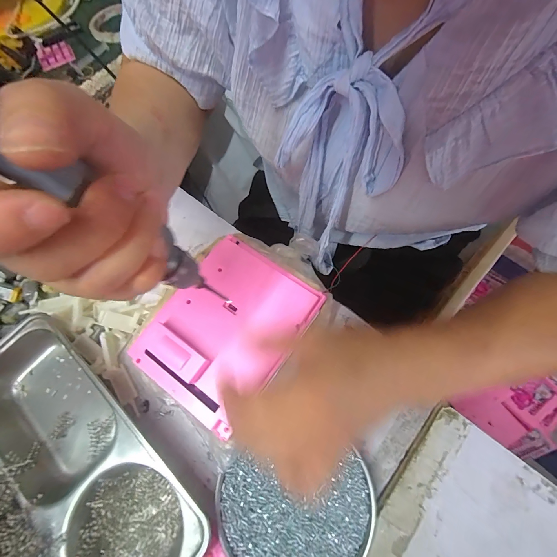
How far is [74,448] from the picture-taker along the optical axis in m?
0.288

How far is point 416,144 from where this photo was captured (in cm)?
20.2

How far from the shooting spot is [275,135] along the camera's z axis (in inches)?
10.65

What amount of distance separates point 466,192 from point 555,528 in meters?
0.292

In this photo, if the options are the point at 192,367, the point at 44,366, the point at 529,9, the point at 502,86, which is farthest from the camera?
the point at 44,366

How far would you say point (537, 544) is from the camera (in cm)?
23.7

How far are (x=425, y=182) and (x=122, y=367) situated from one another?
1.137 feet

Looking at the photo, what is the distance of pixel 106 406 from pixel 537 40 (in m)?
0.425

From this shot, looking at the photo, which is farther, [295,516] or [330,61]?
[295,516]

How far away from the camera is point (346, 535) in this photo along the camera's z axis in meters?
0.242

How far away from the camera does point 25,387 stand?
31.4 centimetres

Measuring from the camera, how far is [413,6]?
16.1 cm

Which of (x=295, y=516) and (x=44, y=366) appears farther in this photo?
(x=44, y=366)

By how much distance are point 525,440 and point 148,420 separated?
38.86 inches

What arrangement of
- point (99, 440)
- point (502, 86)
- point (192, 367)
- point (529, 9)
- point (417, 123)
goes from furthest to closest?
1. point (99, 440)
2. point (192, 367)
3. point (417, 123)
4. point (502, 86)
5. point (529, 9)

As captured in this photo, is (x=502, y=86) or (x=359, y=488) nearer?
(x=502, y=86)

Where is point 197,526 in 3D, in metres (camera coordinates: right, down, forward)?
(-0.065, 0.200, 0.228)

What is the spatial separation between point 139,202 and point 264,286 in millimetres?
171

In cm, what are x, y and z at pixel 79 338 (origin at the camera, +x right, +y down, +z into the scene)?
(-21.9, 6.6, 31.1)

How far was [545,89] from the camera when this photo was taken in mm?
148

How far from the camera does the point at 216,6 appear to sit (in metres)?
0.209

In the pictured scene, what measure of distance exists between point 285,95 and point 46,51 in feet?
1.847

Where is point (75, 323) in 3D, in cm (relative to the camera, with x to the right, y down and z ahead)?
(-22.2, 4.9, 31.0)
